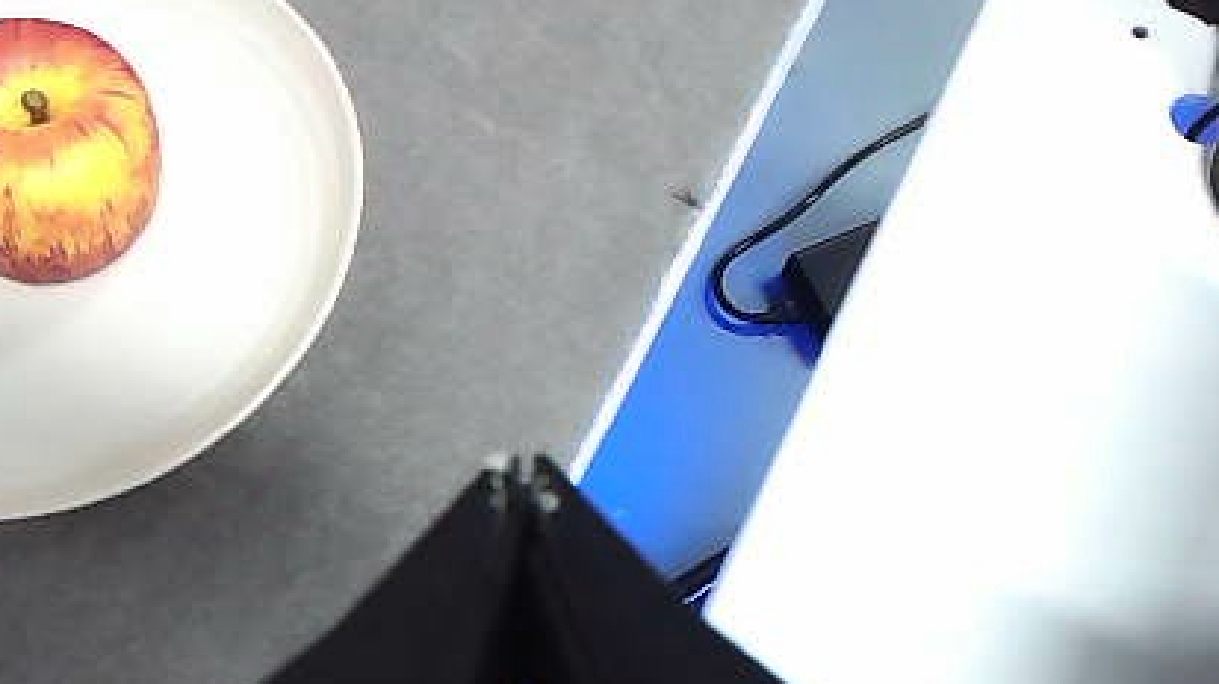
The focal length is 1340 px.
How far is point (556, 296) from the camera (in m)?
0.43
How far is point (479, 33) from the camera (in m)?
0.47
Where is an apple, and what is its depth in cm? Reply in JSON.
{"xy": [30, 128], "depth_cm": 38.2}
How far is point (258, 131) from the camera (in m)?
0.43
